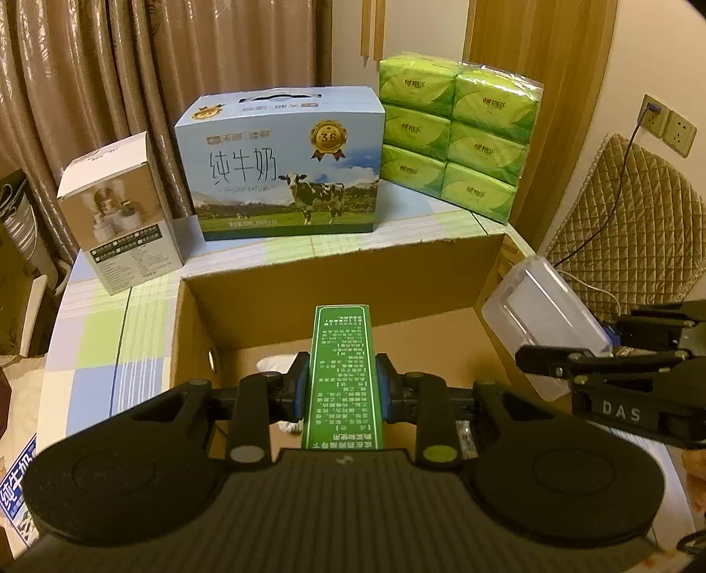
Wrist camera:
### What depth does the camera see the spot at pixel x=327, y=399 at? Use metres.
0.113m

### Along the viewing direction, how far away is the spot at pixel x=126, y=65? Use metres.
0.793m

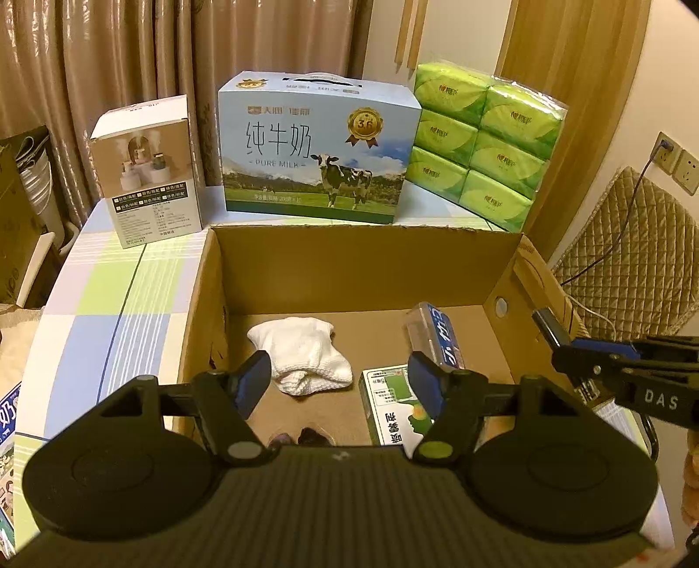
### What depth does the camera see the spot at pixel x=608, y=218 at? Use metres.
0.658m

### Along the viewing direction, how far away is the spot at pixel x=127, y=185? Use metres.
0.355m

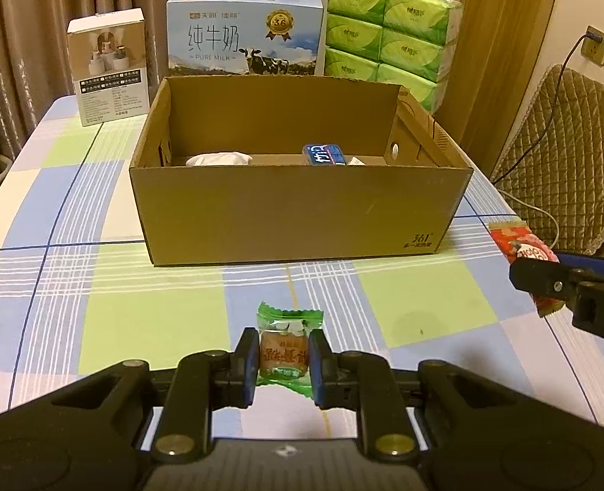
### What depth does the camera see the spot at pixel x=545, y=331 at? Use metres.
0.382m

### Along the viewing direction, how far away is the spot at pixel x=336, y=44? Use metres.
0.735m

